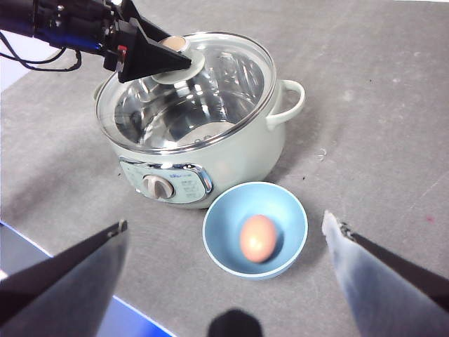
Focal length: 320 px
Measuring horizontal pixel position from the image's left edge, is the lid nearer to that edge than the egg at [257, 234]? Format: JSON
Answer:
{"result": "yes"}
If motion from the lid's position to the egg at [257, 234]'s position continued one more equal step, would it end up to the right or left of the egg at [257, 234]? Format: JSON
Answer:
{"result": "right"}
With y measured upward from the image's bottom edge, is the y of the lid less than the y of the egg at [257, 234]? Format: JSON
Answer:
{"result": "no"}
